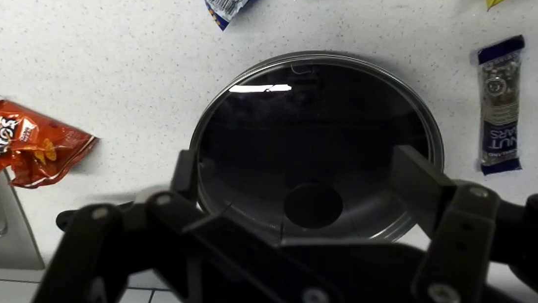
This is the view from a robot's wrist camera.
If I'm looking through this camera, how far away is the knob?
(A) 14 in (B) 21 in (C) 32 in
A
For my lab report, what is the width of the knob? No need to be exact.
2 in
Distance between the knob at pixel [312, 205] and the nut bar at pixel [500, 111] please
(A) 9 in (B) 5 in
A
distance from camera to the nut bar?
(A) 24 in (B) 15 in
B
